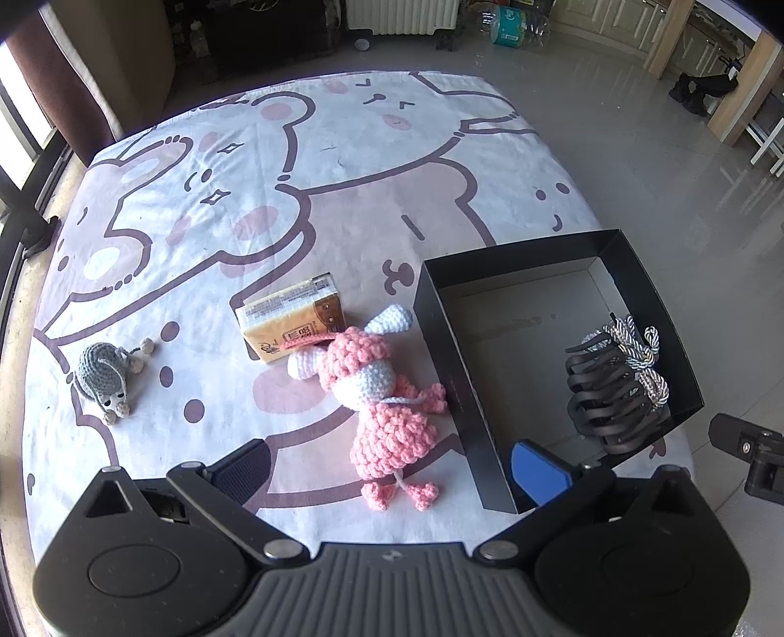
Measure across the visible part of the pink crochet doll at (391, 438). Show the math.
Physical size ≈ 13.8 cm
Endpoints: (344, 332), (424, 510)
Apparent size = √((424 - 344)² + (510 - 332)²) = 195 px
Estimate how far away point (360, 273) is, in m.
0.32
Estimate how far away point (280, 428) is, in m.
0.27
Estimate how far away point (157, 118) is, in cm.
68.3
